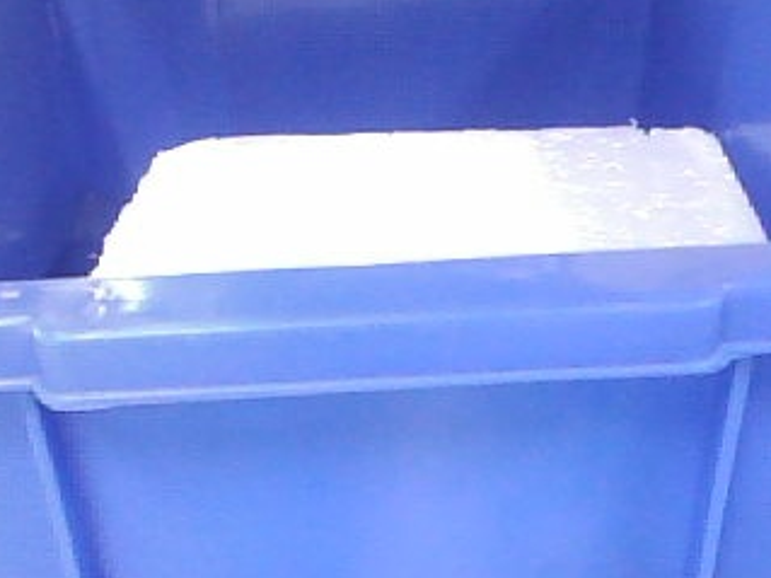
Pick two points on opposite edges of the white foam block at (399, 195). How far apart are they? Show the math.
Real span ≈ 25.1 cm
Edge pixels: (123, 210), (736, 178)
Span in pixels = √((736 - 123)² + (210 - 178)²) = 614 px
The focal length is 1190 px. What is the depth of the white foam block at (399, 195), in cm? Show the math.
Depth = focal length · real span / span in pixels = 1190 · 25.1 / 614 = 48.6 cm
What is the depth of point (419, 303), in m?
0.21
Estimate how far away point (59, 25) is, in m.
0.63
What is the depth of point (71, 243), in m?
0.62
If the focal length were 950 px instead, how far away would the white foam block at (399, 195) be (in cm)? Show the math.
Depth = focal length · real span / span in pixels = 950 · 25.1 / 614 = 38.8 cm
